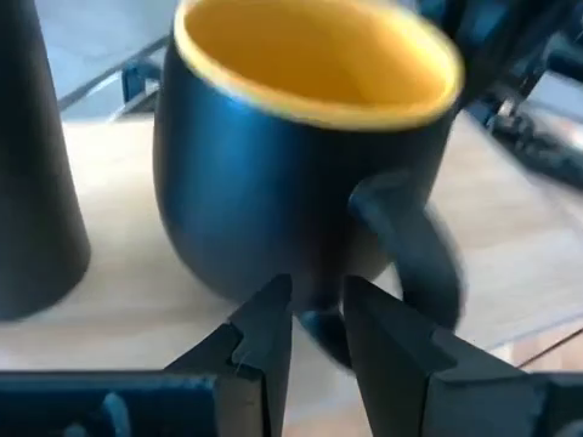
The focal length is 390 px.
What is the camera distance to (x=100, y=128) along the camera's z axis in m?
0.237

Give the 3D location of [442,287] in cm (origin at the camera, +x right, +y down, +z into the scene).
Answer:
(3.6, 1.6, 9.3)

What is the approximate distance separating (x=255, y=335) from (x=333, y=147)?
0.155 feet

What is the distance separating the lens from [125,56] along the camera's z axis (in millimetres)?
2107

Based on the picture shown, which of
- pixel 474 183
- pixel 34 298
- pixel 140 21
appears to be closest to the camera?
pixel 34 298

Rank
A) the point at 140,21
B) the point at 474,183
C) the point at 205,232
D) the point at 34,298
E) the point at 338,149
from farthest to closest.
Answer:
the point at 140,21, the point at 474,183, the point at 34,298, the point at 205,232, the point at 338,149

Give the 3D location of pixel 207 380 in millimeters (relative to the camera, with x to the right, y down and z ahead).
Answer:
(-8, 15, 35)

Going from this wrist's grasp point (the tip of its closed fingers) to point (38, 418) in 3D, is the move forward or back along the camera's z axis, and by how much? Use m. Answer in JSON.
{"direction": "back", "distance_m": 0.074}

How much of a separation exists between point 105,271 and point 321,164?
0.128 m

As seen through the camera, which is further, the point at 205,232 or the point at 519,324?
the point at 519,324

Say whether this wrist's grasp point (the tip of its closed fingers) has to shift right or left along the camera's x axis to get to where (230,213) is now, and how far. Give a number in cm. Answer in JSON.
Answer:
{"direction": "left", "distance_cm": 2.5}

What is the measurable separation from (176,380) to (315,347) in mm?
142

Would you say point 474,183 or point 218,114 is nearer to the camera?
point 218,114

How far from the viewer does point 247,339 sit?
0.222ft

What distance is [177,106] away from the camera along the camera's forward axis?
0.342ft

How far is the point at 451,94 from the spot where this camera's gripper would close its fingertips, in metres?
0.066

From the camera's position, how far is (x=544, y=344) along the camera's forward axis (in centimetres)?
36.1

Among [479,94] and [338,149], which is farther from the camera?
[479,94]

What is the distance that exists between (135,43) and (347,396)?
248.8 cm

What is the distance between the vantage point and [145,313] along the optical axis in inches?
6.58

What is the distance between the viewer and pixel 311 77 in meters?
0.155

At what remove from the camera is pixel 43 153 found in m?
0.123

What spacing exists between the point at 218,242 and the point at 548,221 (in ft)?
0.748

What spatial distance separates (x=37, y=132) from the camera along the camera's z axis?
117mm

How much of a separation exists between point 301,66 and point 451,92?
0.063 m

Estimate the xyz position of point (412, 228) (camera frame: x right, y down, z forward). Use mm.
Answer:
(29, 3, 97)

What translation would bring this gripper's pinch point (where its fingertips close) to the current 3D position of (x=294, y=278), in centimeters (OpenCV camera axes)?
(-0.7, -0.3, 0.7)
